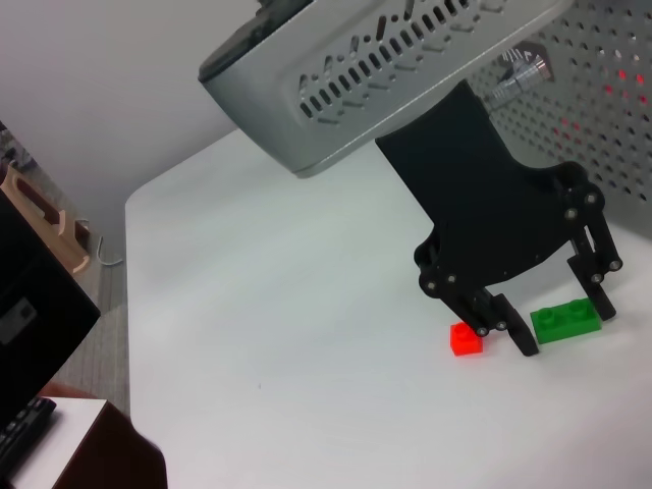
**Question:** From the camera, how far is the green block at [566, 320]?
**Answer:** 31.9 cm.

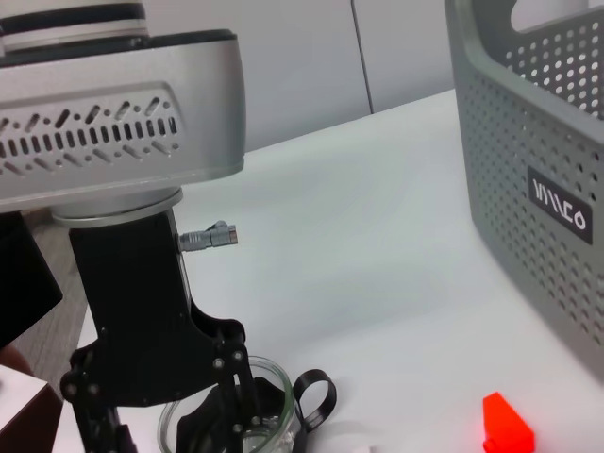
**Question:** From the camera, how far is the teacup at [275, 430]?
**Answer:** 28.2 cm.

